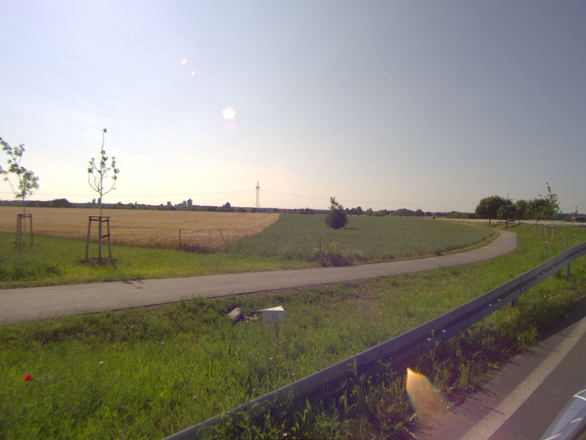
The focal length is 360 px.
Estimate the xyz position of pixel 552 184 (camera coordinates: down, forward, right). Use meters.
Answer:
(-3.50, 37.21, 26.65)

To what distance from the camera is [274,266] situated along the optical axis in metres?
14.9

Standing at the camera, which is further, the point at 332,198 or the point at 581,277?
the point at 332,198

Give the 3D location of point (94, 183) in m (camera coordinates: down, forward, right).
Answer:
(-1.40, 14.42, -7.85)

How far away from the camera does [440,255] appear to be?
25827mm

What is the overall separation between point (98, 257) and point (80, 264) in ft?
1.98

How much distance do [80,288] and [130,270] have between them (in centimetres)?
316

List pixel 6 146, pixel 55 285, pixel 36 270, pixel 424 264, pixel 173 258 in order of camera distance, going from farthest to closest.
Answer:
1. pixel 6 146
2. pixel 424 264
3. pixel 173 258
4. pixel 36 270
5. pixel 55 285

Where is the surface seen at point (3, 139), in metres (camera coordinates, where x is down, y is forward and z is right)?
(-4.27, 20.12, -16.01)

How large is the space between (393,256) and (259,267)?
35.5ft

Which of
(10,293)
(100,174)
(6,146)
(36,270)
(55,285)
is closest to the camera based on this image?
(10,293)

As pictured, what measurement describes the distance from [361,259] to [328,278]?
798 cm

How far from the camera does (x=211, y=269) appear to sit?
41.9ft

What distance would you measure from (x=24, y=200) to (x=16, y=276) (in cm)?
1347

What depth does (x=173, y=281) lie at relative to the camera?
10187 millimetres

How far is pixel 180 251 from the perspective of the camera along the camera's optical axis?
18.8 metres

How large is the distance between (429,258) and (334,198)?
178 feet

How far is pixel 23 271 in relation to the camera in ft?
32.5

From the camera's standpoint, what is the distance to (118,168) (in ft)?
47.3

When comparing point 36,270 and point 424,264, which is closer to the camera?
point 36,270

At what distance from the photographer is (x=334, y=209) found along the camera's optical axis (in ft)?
249

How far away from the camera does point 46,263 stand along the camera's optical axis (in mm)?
12556

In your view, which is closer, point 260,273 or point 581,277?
point 581,277
